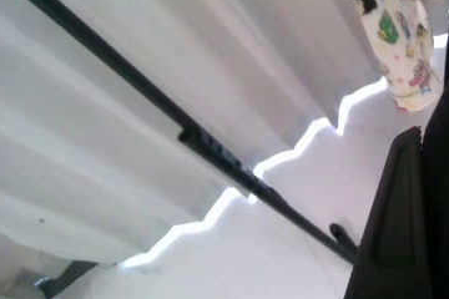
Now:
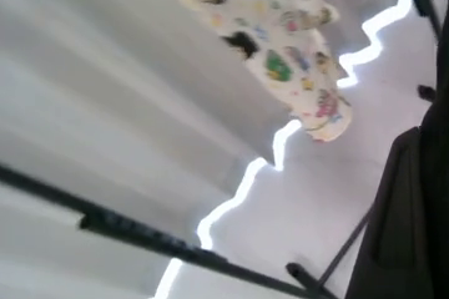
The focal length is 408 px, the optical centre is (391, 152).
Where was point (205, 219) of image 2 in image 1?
[261, 164]
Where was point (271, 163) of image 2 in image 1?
[333, 126]
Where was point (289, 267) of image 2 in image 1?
[333, 227]
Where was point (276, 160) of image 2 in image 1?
[339, 123]
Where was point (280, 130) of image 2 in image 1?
[347, 96]
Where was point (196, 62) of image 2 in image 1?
[289, 14]
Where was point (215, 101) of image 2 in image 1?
[297, 54]
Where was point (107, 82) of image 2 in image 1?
[208, 16]
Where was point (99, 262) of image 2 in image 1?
[164, 180]
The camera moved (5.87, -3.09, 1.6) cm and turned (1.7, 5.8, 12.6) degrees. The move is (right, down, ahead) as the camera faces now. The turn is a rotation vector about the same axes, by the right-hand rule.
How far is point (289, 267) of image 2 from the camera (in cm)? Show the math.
In image 1: (333, 227)
Lens distortion: small
Corrected for the turn = (333, 227) rotated by (-1.7, -5.8, -12.6) degrees = (310, 257)
Disparity in x = 310 − 289 = 21 px
Pixels from centre = 310 − 391 = -81 px
Depth = (focal length × move right − pixels from centre × move ahead) / disparity = (408 × 5.87 − (-81) × 1.6) / 21 = (2394.96 − (-129.6)) / 21 = 2524.56 / 21 = 120.2 cm
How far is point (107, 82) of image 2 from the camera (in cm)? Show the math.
In image 1: (208, 16)
Lens distortion: too large to triangulate
Estimated depth ≈ 102.8 cm
